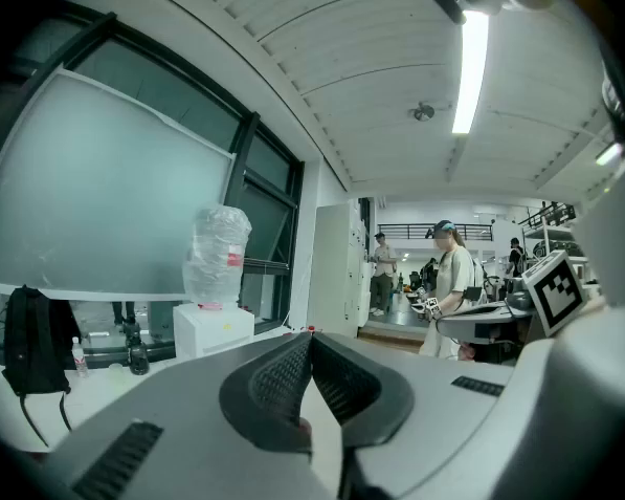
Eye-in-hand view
**Question:** Can you see whether the dispenser or the surface at (x=350, y=298) is farther from the camera?
**Answer:** surface at (x=350, y=298)

**Question:** Find the real distance, not the image one, between the surface at (x=299, y=395) and the surface at (x=400, y=118). (Unit: meters) Roughly is fine. Leave out the unit.
**Answer:** 2.4

